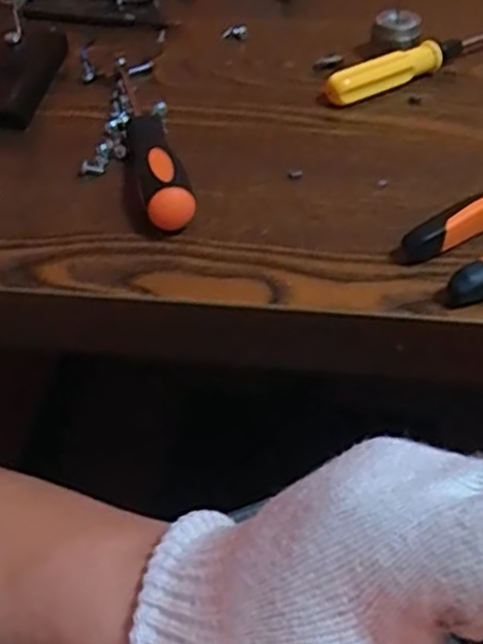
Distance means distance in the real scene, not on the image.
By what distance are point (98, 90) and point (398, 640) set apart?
15.88 inches

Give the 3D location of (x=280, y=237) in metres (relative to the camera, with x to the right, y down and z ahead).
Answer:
(0.019, -0.042, 0.364)

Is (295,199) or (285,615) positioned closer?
(285,615)

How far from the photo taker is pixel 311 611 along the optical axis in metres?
0.173

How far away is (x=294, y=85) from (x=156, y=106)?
0.307 feet

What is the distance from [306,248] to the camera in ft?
1.173

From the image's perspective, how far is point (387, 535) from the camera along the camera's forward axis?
0.166 meters

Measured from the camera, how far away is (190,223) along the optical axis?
365mm

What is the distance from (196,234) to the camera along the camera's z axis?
364 millimetres

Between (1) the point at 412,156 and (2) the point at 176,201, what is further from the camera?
(1) the point at 412,156

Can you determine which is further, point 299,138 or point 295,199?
point 299,138

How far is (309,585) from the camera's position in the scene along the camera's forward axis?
0.569 ft

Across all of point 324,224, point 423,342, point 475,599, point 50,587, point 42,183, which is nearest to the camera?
point 475,599

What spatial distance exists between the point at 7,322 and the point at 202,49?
0.866 ft

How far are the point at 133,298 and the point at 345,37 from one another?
285mm

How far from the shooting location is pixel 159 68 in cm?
49.4

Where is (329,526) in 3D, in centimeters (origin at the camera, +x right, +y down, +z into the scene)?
(2.1, 4.8, 17.5)

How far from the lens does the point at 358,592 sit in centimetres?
16.8

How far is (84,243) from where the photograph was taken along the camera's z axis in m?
0.366

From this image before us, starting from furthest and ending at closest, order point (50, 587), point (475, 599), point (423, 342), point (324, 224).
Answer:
point (324, 224), point (423, 342), point (50, 587), point (475, 599)

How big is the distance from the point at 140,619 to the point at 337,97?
1.073 ft

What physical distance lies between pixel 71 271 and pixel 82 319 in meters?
0.024

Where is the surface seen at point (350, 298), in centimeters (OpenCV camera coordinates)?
(4.9, -1.1, 33.0)
